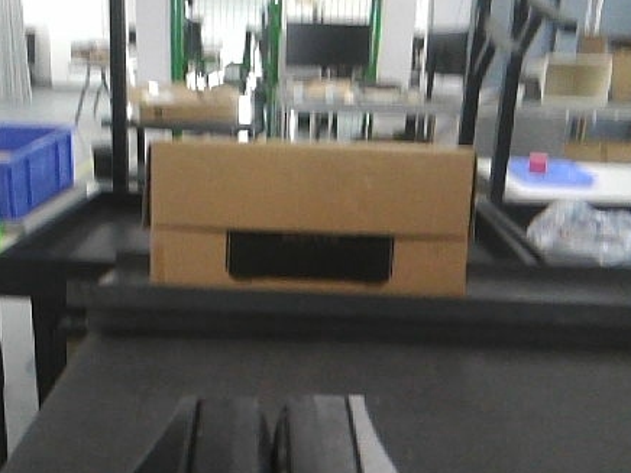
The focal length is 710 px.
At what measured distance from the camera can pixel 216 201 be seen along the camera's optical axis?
1.02 m

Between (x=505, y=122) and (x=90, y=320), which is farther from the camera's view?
(x=505, y=122)

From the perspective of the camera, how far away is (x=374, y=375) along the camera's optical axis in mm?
972

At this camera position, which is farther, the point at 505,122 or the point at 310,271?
the point at 505,122

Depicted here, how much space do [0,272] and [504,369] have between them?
1.00 meters

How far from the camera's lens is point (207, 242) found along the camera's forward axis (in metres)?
1.04

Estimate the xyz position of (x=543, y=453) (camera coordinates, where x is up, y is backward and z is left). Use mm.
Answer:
(-242, -825, -252)

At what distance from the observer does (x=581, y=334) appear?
3.553 ft

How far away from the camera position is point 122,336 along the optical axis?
1049 mm

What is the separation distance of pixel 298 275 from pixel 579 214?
1.08m

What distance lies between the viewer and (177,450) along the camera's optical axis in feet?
0.29

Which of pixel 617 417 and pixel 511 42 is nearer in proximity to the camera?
pixel 617 417

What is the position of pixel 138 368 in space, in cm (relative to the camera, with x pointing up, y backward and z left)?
(-17.8, -95.5, 23.9)

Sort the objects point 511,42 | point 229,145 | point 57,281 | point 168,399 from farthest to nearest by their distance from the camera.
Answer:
point 511,42, point 57,281, point 229,145, point 168,399

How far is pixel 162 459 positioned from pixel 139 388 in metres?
0.86

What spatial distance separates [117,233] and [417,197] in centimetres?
97.4

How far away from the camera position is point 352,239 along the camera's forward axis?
1050 millimetres

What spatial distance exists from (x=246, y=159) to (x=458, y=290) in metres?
0.37

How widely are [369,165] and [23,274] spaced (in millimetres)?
807

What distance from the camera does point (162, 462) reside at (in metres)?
0.09

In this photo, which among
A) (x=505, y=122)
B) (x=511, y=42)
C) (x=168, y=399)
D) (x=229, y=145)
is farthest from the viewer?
(x=505, y=122)

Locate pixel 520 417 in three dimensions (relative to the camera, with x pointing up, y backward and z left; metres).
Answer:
(-0.220, -0.896, -0.247)

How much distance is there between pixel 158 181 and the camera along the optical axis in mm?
1002
